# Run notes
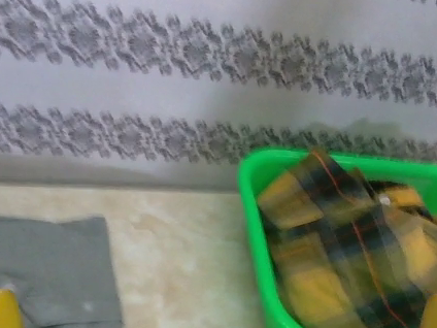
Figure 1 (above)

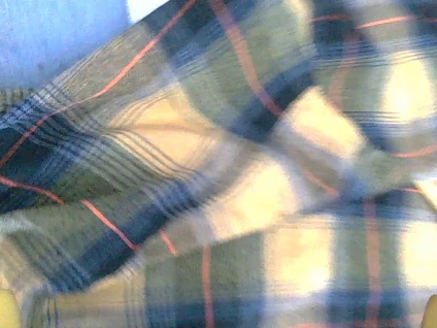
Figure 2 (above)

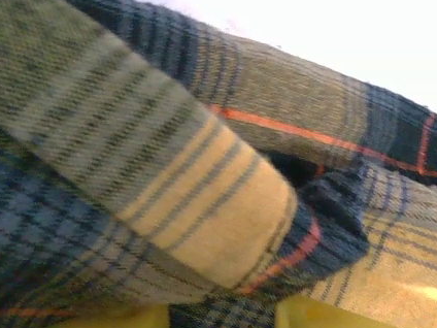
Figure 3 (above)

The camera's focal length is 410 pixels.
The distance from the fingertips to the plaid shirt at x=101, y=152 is 54 millimeters.
